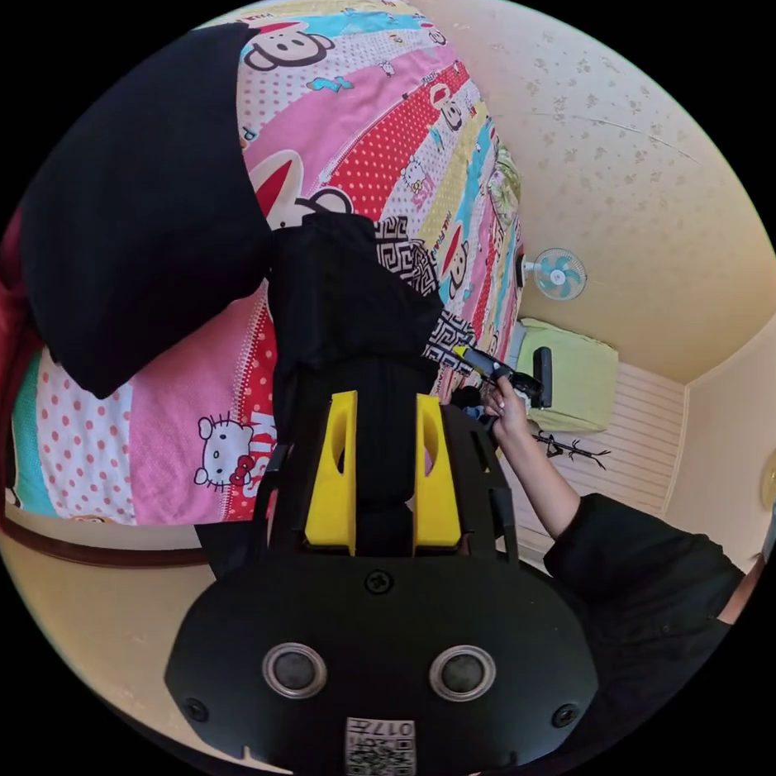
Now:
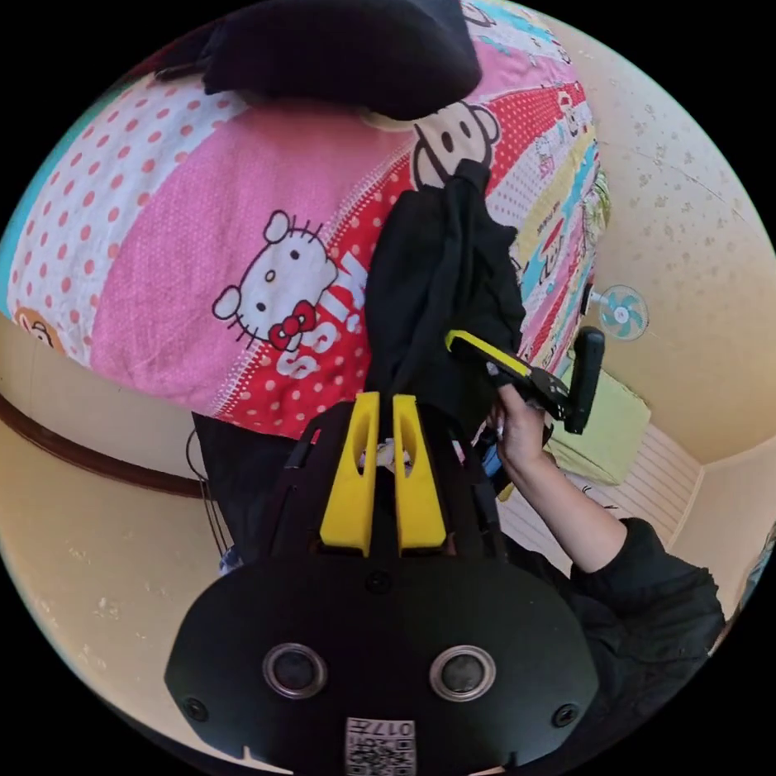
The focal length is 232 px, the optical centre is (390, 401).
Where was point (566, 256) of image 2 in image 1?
[478, 253]
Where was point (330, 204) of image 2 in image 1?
[227, 394]
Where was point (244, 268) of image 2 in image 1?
[200, 457]
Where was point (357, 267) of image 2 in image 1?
[263, 416]
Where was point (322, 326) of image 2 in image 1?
[259, 461]
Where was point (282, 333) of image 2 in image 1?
[237, 477]
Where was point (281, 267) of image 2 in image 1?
[219, 447]
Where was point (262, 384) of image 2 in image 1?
[239, 504]
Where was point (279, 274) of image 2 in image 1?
[220, 451]
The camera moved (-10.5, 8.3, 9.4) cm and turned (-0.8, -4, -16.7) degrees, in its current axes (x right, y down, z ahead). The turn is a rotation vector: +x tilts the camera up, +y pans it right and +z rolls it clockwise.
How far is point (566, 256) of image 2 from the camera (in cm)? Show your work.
Same point in image 1: (478, 253)
Lens distortion: too large to triangulate
Estimated depth ≈ 56.0 cm
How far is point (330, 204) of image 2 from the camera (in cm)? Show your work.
Same point in image 1: (227, 394)
Lens distortion: too large to triangulate
Estimated depth ≈ 12.7 cm
